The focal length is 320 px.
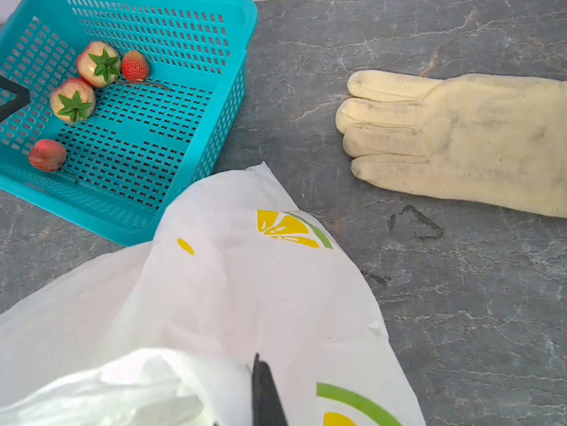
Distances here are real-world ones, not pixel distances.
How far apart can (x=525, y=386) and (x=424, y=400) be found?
77mm

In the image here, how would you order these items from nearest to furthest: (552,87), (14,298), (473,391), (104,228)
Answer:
(104,228) < (473,391) < (552,87) < (14,298)

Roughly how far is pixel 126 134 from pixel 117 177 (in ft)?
0.197

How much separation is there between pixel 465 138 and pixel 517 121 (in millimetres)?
49

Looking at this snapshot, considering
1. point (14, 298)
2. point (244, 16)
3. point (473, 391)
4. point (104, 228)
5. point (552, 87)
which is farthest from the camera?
point (14, 298)

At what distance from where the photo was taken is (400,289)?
12.47 inches

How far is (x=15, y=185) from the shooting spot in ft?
0.934

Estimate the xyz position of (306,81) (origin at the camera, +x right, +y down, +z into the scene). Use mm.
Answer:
(27, -156, 398)

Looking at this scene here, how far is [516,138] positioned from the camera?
334 mm

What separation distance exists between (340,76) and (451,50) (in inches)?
4.91

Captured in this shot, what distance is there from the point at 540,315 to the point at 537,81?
216 millimetres

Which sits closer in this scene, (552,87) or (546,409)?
(546,409)

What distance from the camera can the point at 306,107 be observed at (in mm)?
387

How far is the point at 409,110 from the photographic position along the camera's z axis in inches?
14.06

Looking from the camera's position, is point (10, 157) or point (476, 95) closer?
point (476, 95)

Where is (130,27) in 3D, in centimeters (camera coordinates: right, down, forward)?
(-20.4, -23.1, 39.1)

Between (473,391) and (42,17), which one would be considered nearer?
(473,391)

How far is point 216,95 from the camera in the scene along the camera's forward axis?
0.286 meters

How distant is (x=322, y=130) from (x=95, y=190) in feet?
0.999

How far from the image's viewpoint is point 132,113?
42.8 cm

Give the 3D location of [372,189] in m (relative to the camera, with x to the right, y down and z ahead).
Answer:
(0.092, -0.024, 0.347)

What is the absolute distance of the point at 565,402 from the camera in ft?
0.915

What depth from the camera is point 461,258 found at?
0.317 metres
